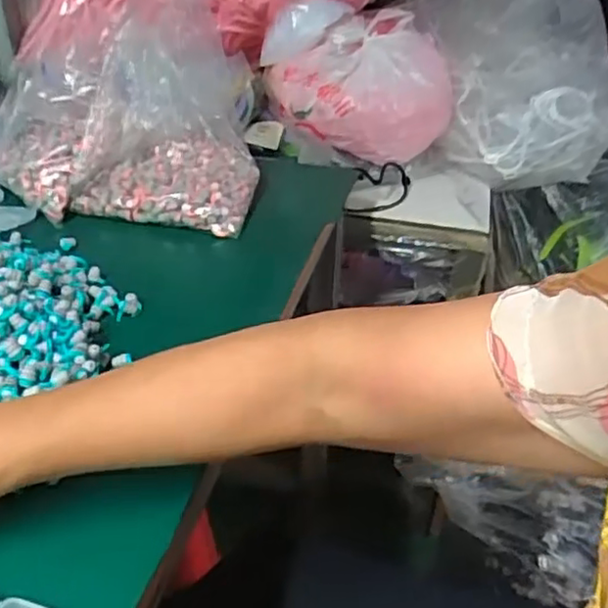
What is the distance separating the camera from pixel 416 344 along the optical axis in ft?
1.076

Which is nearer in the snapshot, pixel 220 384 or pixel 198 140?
pixel 220 384

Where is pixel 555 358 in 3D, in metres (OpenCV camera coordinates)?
(0.109, 0.024, 0.280)

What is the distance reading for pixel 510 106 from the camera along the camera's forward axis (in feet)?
3.034

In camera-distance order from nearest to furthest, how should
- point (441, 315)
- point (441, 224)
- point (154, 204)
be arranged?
point (441, 315)
point (154, 204)
point (441, 224)

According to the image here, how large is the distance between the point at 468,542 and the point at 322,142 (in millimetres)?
572

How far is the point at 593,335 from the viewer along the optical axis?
27.5cm

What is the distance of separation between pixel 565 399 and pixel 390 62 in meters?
0.684

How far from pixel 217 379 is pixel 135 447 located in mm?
59

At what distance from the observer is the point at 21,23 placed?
889 millimetres

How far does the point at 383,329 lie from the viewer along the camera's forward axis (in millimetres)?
341

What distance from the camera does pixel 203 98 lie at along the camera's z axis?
0.760 meters

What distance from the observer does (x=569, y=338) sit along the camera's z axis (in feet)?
0.920

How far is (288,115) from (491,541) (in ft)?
2.077

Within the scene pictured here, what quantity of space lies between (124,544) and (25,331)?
0.589ft

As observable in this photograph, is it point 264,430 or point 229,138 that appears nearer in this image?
point 264,430

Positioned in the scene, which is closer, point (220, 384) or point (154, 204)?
point (220, 384)

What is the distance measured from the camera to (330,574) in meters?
0.735

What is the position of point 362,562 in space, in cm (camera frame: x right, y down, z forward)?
(6.7, 29.4, 74.3)

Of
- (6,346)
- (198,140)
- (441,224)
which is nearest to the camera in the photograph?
(6,346)

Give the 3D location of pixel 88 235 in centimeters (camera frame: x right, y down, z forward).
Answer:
(-23.0, -7.3, 69.1)

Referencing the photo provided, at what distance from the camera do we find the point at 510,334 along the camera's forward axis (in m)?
0.294

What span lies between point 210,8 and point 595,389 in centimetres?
76.1
